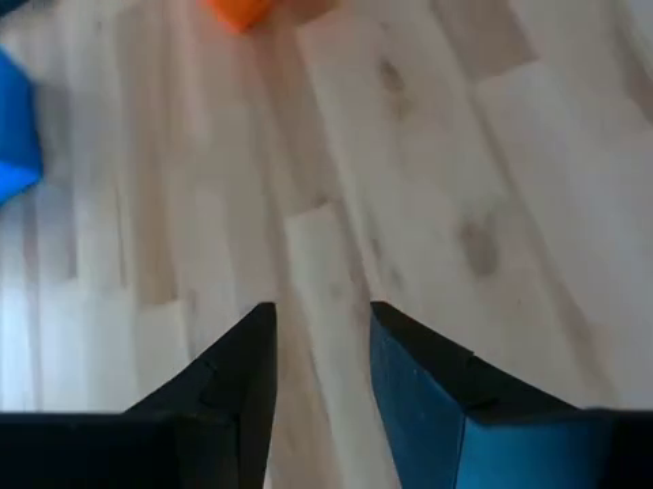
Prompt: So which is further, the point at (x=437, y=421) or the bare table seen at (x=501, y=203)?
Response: the bare table seen at (x=501, y=203)

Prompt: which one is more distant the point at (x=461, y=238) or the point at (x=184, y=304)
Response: the point at (x=184, y=304)

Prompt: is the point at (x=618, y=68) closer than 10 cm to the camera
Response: no

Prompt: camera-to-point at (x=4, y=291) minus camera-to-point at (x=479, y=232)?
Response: about 10.2 cm

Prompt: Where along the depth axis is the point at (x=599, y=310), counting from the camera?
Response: about 23.0 cm

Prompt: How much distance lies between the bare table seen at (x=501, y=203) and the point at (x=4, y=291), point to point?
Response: about 39.6 cm

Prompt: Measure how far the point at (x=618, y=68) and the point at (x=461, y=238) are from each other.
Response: about 12.4 cm

